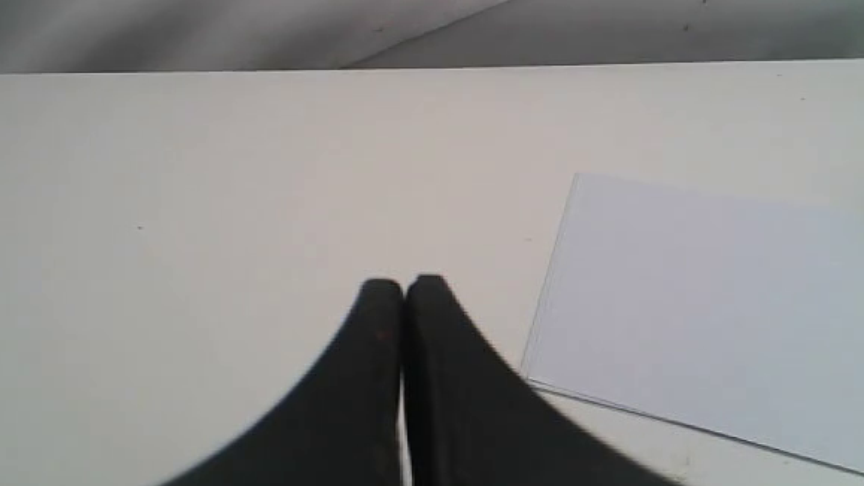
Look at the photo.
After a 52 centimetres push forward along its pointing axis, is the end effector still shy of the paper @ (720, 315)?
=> no
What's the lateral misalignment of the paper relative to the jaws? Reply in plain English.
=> The lateral move that lines the hand up with the paper is 18.0 centimetres to the right.
